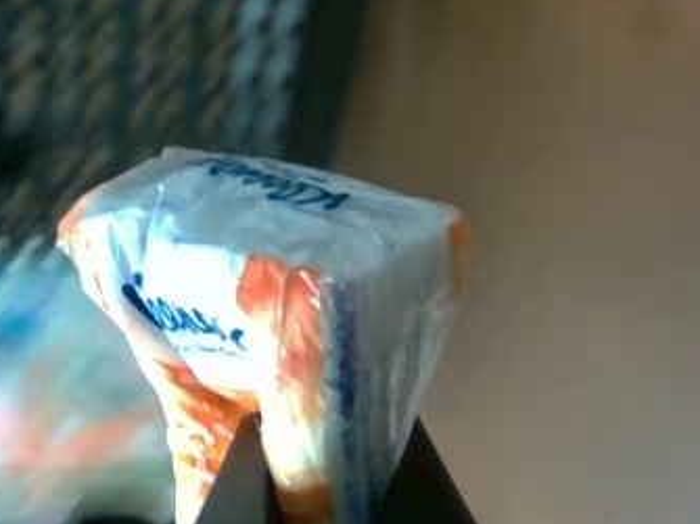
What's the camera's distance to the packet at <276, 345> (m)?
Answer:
0.070 meters
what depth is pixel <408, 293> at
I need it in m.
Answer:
0.072 meters
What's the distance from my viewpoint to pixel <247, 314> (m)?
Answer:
0.071 meters
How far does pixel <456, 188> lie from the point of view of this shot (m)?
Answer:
0.333 meters
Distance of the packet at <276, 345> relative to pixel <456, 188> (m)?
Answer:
0.273 meters
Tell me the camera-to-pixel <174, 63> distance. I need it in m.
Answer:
0.416 meters
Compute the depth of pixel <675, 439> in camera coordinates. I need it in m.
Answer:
0.210 meters
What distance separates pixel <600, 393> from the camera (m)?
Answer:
0.239 meters
